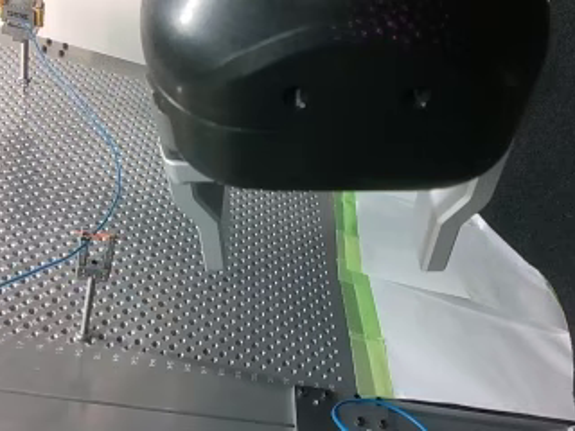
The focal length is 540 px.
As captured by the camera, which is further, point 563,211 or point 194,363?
point 563,211

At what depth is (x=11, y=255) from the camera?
0.659 meters

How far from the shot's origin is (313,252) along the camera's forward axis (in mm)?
840

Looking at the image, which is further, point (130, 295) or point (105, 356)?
point (130, 295)

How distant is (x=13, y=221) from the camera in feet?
2.287

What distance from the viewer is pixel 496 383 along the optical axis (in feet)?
2.503

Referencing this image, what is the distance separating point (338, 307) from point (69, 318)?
35.6 centimetres

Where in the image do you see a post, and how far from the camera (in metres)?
(94, 261), 0.531 metres

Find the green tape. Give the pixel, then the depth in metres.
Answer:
[358,297], 0.798 metres

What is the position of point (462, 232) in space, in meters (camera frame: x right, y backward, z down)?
(0.325, -1.018, 0.032)

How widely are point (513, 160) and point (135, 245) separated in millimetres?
714

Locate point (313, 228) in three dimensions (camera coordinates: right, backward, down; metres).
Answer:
(0.042, -0.881, 0.022)

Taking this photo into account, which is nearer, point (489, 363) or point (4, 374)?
point (4, 374)

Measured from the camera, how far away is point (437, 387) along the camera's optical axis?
724 millimetres

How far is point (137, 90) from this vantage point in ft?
3.310

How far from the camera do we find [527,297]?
3.075 feet

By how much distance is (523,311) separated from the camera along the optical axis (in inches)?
35.58

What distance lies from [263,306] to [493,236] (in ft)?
1.763

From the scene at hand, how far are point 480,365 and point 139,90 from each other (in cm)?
74.2
